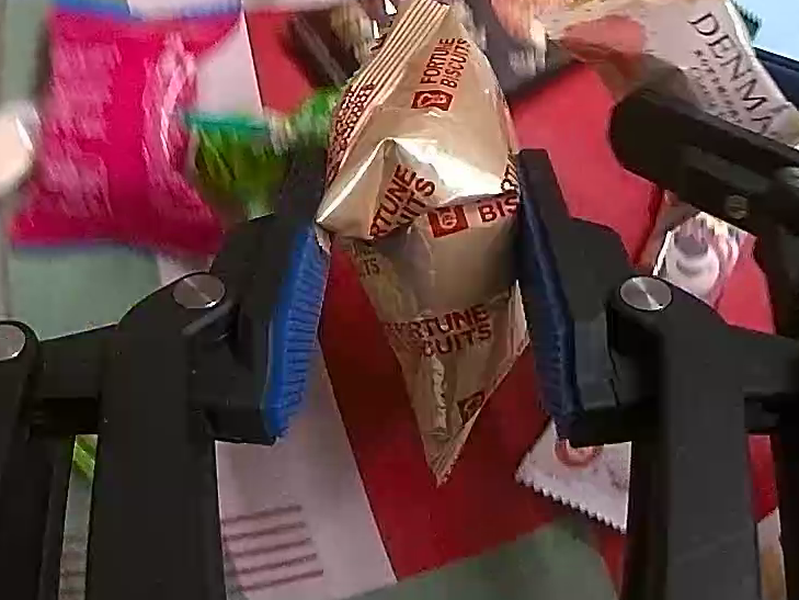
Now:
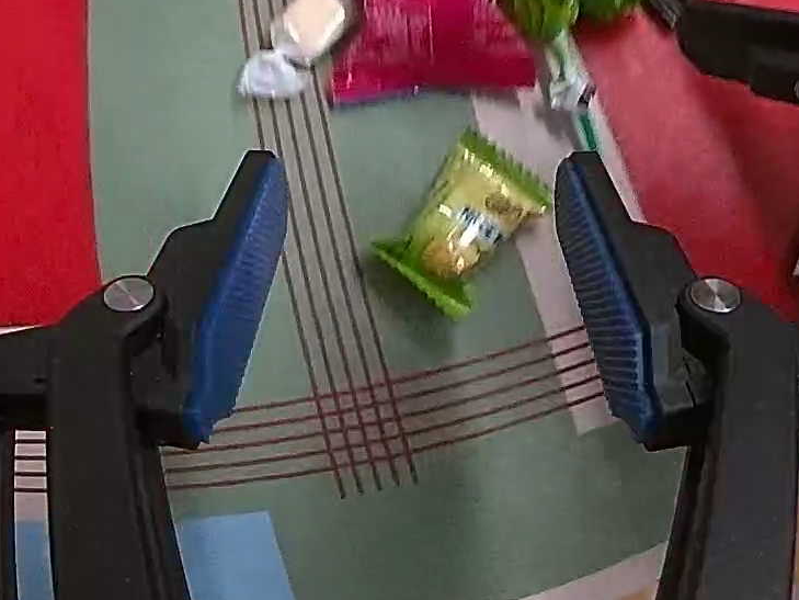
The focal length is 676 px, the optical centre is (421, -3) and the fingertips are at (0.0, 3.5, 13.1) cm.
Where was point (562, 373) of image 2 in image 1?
[237, 557]
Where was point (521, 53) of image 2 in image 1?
[208, 220]
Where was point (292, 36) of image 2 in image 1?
out of view
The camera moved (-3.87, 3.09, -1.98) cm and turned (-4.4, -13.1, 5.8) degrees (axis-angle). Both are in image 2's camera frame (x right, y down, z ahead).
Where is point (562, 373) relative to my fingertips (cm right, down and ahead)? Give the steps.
Match in image 1: (237, 557)
Lens distortion: too large to triangulate
Depth by eye ≈ 15.1 cm
Right of the camera ≈ 3.6 cm
Down from the camera ≈ 9.6 cm
Offset = (right, down, depth) − fingertips = (3.6, 9.6, 15.1) − (0.0, 3.5, 13.1) = (3.6, 6.1, 2.0) cm
Between the fingers? no
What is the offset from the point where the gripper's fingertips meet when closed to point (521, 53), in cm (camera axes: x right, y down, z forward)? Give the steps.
Match in image 1: (208, 220)
Lens distortion: too large to triangulate
Depth by eye ≈ 18.6 cm
Right of the camera = (x − centre x) × depth ÷ focal length = (521 − 421) × 18.6 ÷ 676 = 2.8 cm
Down from the camera = (y − centre y) × depth ÷ focal length = (53 − (-3)) × 18.6 ÷ 676 = 1.5 cm
Offset = (right, down, depth) − fingertips = (2.8, 1.5, 18.6) − (0.0, 3.5, 13.1) = (2.8, -2.0, 5.5) cm
Between the fingers? no
